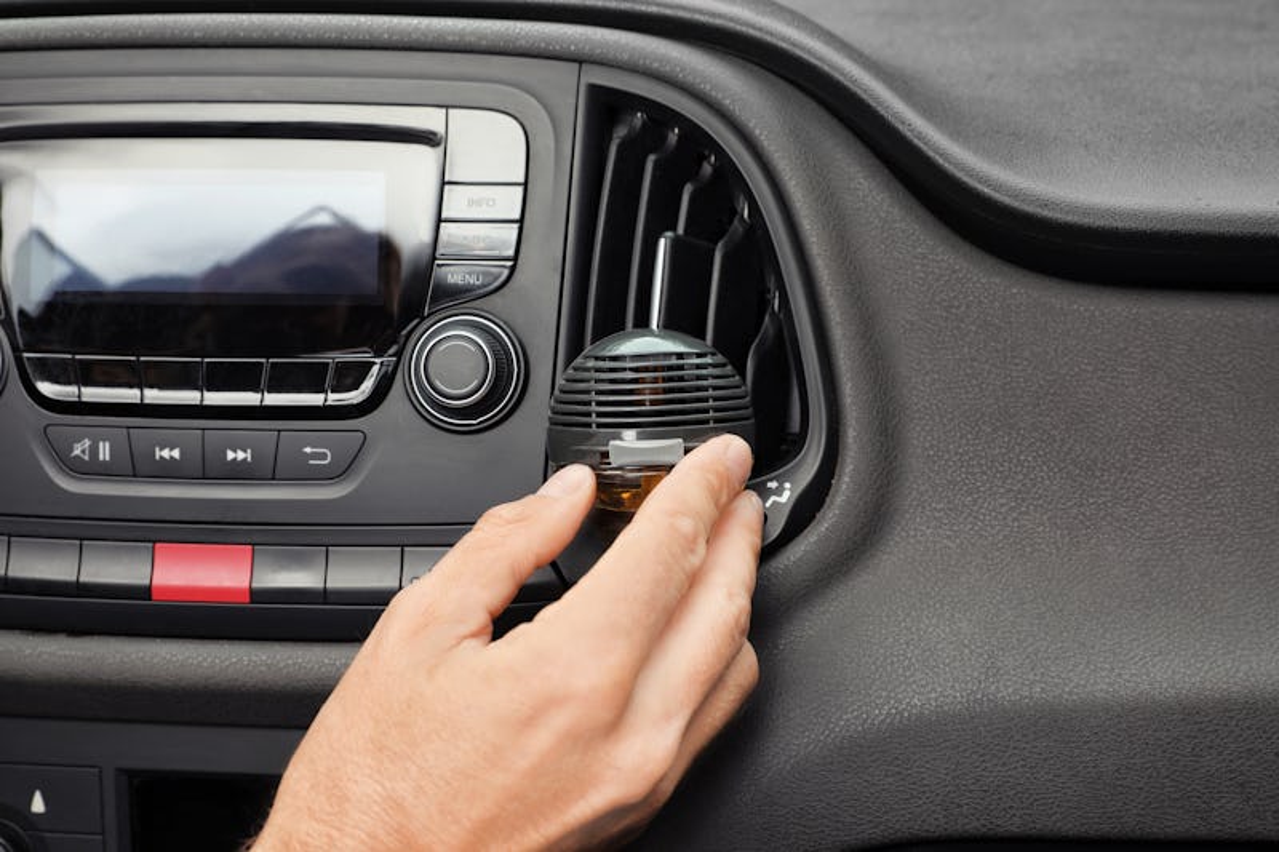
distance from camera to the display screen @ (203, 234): 539 millimeters
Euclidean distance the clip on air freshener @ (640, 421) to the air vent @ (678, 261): 77 millimeters
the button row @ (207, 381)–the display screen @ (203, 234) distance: 43 millimeters
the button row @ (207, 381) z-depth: 538 millimeters
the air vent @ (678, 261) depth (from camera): 545 millimeters
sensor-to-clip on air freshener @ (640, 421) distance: 485 millimeters
